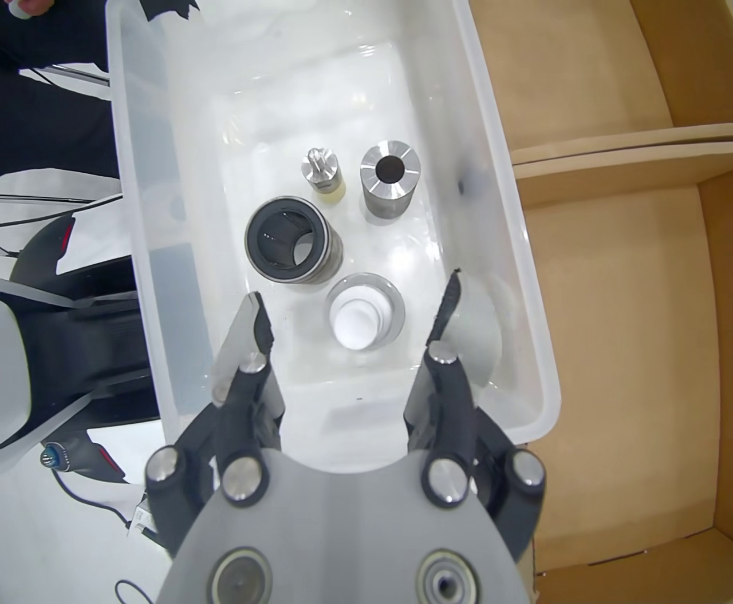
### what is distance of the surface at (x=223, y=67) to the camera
21.7 cm.

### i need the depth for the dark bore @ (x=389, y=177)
17.3 cm.

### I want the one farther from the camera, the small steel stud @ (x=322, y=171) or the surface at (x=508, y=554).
The small steel stud @ (x=322, y=171).

